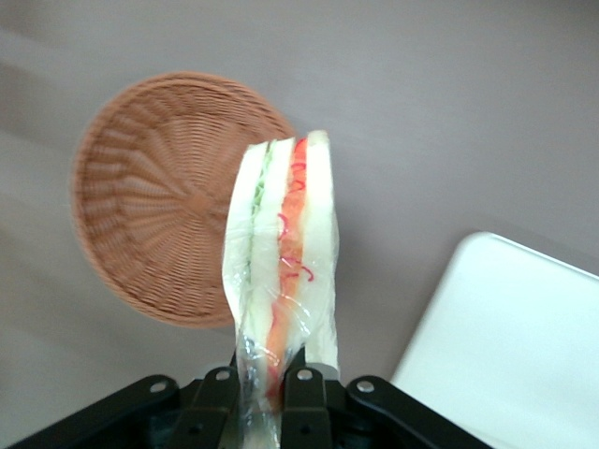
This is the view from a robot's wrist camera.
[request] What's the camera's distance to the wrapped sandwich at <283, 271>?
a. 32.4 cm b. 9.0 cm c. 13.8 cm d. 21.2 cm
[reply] c.
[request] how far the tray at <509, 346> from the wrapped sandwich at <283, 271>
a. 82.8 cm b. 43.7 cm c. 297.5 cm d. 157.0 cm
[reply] b.
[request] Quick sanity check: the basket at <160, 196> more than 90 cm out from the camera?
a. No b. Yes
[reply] a.
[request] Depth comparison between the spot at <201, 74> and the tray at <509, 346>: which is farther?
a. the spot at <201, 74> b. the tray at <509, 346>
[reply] b.
